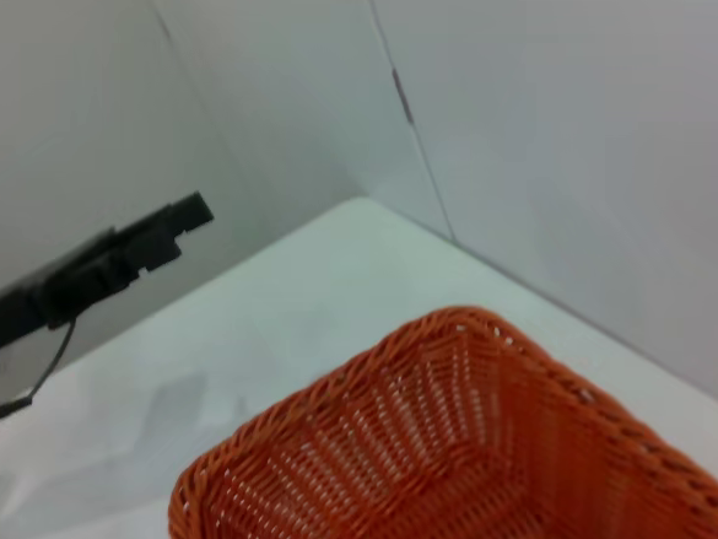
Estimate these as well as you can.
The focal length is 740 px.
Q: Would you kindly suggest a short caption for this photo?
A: Woven basket beside a black gripper
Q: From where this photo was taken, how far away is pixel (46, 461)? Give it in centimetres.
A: Around 73.7 cm.
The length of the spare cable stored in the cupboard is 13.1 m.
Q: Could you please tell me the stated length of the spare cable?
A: 13.1 m
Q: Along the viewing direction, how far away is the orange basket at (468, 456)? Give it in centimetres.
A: Around 48.3 cm.
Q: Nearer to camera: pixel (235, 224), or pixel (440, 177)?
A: Pixel (440, 177).
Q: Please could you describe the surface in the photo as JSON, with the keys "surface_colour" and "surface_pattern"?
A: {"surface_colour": "white", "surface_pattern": "plain"}
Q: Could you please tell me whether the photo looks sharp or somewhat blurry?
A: Somewhat blurry
